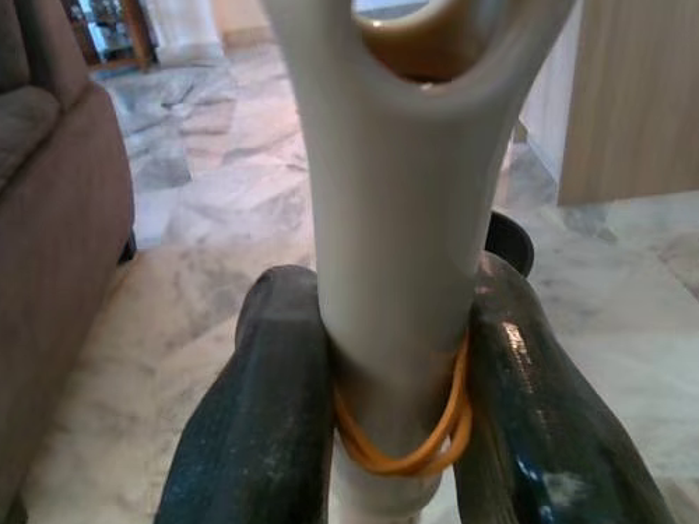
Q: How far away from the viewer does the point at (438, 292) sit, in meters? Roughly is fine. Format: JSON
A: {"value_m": 0.07}
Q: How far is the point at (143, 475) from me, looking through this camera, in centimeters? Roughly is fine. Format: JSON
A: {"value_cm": 101}
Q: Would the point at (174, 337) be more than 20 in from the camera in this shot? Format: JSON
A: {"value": true}
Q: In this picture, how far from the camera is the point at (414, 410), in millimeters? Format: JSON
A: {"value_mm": 77}
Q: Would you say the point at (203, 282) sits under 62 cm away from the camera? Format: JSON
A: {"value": false}
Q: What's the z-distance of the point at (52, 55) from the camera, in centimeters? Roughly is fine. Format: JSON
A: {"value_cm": 115}
